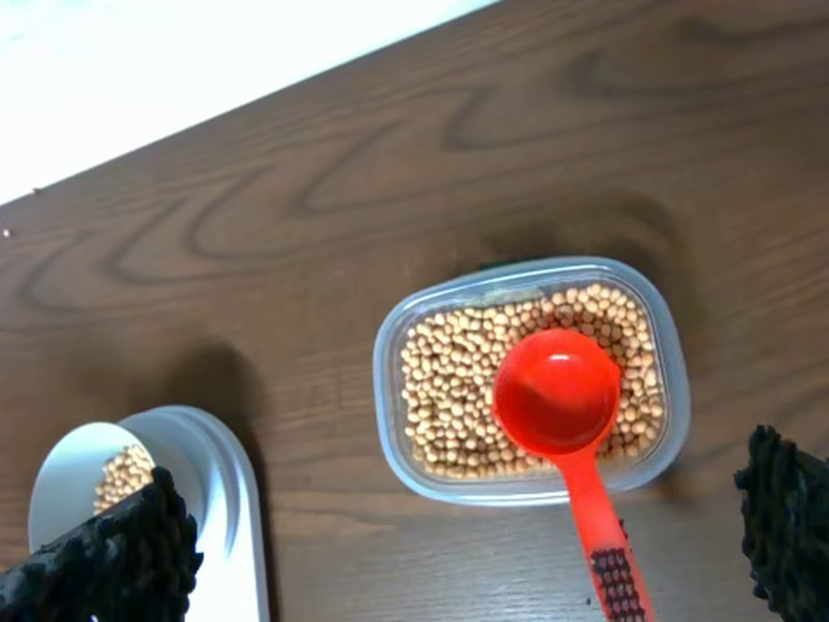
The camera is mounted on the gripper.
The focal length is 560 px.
The gap between the jaw tips and the red scoop is about 21.2 centimeters.
The distance separating the little white bowl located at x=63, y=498 from the fingertips is 40.6 centimeters.
